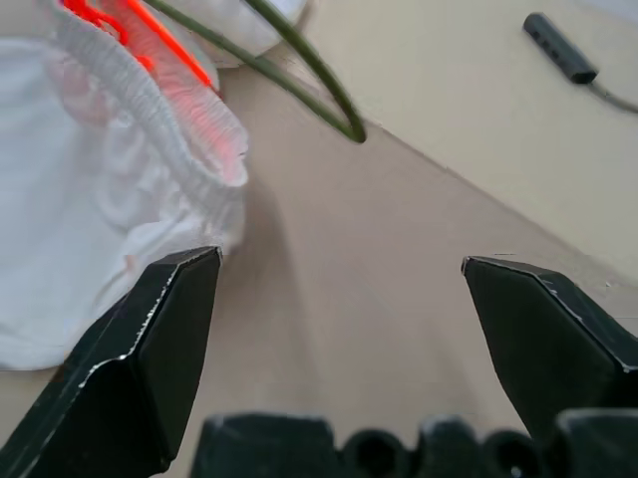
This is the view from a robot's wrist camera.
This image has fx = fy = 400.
At what distance from the camera does the point at (160, 440) appear? -> Its depth is about 6.4 centimetres.
camera to the point at (579, 353) distance pls -> The point at (579, 353) sits about 6.2 centimetres away.
Range to the point at (485, 269)? -> 9.3 centimetres, roughly.
Distance of the point at (527, 346) from the lens? -> Roughly 7.5 centimetres from the viewpoint.
Could you estimate how far the point at (157, 317) is from the camera? -> About 6.3 centimetres from the camera.
